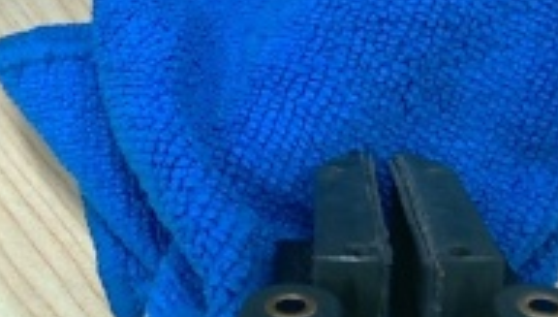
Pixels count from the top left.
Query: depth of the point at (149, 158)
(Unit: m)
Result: It's 0.101m away.
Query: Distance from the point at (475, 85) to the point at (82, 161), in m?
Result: Just about 0.069m.
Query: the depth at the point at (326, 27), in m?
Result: Its depth is about 0.100m.
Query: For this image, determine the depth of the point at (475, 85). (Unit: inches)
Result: About 3.9in from the camera.
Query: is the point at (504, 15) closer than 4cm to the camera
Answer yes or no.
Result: No.
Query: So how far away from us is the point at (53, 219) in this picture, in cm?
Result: Close to 13.9cm.
